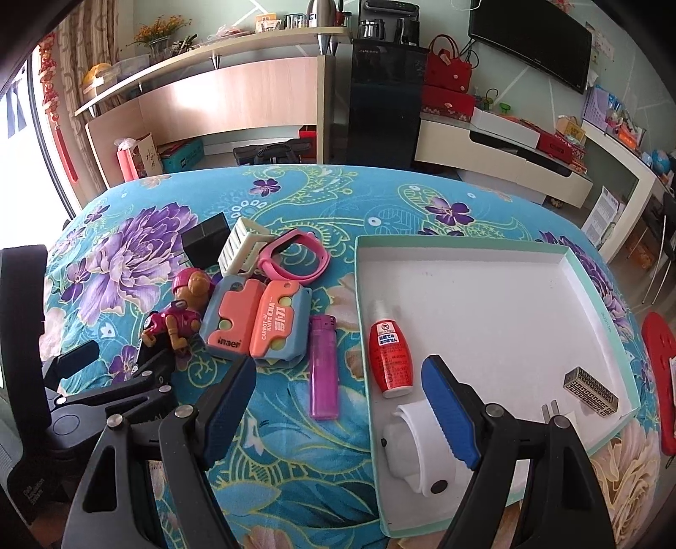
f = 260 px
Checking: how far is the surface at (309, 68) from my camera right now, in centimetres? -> Approximately 90.5 centimetres.
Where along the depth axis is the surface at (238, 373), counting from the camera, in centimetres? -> Its depth is about 9.6 centimetres.
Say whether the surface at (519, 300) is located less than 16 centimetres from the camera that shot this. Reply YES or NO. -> NO.
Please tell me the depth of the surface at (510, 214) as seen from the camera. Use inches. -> About 12.2 inches from the camera.
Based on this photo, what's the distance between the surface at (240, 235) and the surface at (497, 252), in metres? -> Looks like 0.260 metres.
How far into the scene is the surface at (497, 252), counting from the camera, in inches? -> Maybe 9.6 inches.
